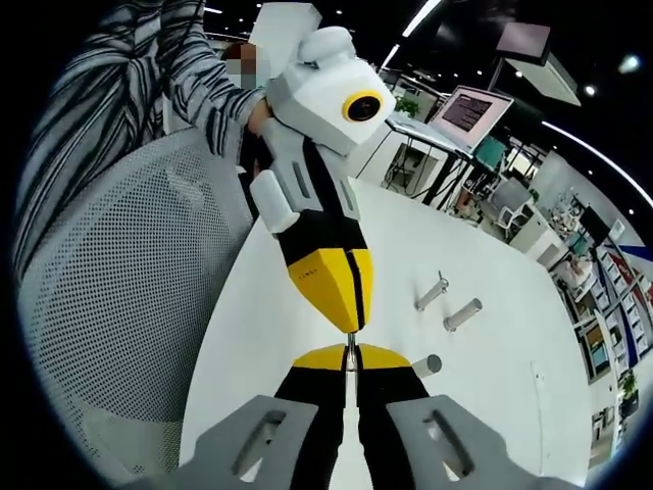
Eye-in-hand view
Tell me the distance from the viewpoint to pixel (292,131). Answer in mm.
121

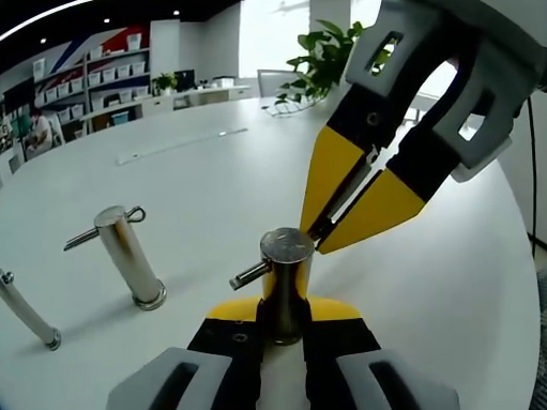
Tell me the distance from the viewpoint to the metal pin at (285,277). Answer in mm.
80

